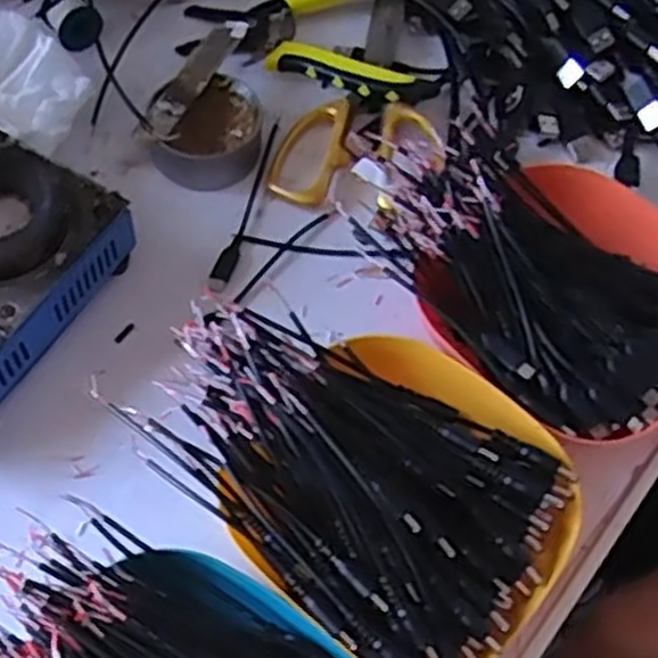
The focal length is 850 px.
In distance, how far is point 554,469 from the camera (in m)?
0.376

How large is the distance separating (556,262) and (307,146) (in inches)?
6.28

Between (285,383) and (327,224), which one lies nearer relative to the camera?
(285,383)

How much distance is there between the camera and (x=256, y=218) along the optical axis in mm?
468

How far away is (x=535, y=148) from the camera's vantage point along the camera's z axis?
0.509 m

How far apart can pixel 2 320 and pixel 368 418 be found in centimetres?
17.2

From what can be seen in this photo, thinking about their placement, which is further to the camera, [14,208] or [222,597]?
[14,208]

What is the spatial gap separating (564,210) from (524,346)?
0.092 meters

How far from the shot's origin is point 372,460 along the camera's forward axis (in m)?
0.358

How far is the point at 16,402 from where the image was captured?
401 mm

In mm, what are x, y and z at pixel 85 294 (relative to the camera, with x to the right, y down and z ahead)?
(-123, -17, 420)

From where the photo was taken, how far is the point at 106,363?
0.416m

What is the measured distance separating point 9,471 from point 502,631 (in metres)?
0.230

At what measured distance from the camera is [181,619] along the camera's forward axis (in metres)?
0.328

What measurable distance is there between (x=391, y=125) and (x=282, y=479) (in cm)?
23.2

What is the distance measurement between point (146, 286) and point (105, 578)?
16.7cm

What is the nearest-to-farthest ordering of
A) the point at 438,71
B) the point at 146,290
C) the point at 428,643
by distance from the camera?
1. the point at 428,643
2. the point at 146,290
3. the point at 438,71

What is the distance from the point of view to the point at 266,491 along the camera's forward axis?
359 millimetres

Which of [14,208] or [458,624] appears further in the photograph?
[14,208]

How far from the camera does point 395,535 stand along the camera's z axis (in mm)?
344

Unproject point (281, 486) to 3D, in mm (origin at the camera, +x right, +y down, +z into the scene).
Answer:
(-20, 67, 358)

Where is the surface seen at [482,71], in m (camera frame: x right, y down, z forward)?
(0.090, -0.153, 0.529)

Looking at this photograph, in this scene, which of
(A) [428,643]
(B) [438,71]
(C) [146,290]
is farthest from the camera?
(B) [438,71]
